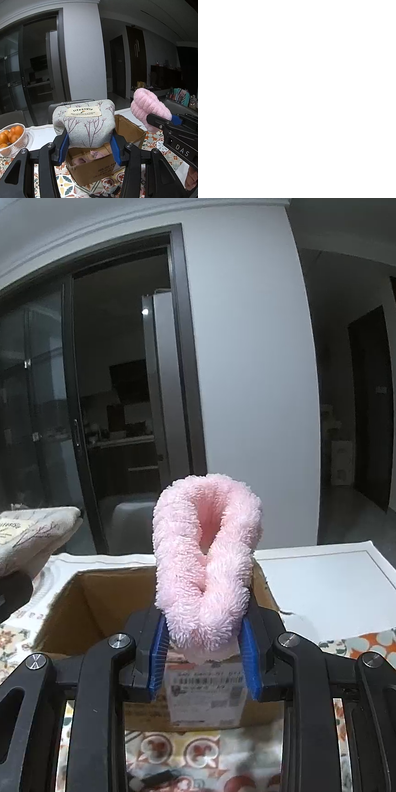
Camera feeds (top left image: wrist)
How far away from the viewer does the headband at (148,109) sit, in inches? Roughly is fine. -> 6 in
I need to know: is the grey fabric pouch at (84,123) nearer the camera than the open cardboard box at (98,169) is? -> yep
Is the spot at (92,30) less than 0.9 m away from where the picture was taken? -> nope
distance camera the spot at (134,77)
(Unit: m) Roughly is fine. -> 2.52 m
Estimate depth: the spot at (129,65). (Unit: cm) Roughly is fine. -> 245 cm
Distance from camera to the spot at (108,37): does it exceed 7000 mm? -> nope
